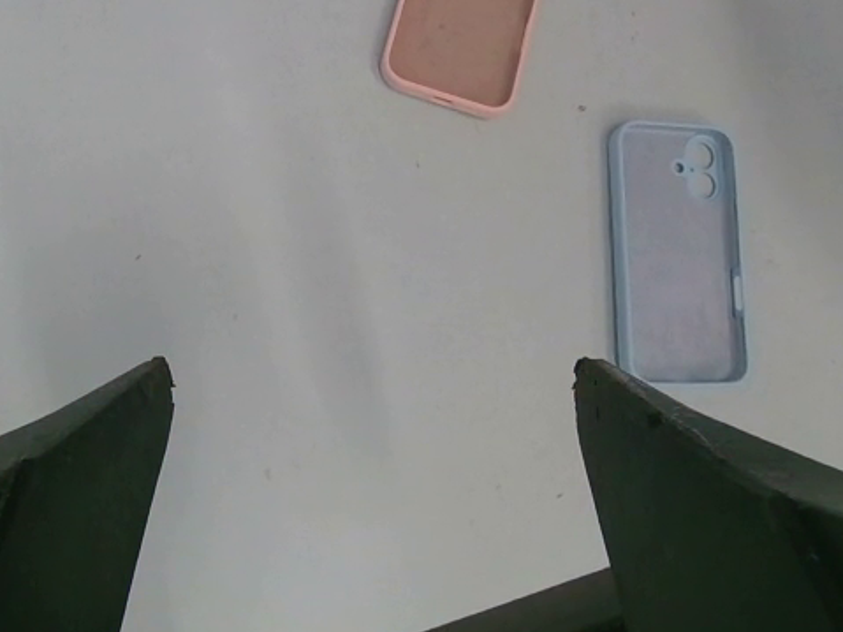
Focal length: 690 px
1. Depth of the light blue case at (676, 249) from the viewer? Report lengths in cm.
About 39.4 cm.
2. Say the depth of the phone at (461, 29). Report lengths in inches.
About 15.0 in.
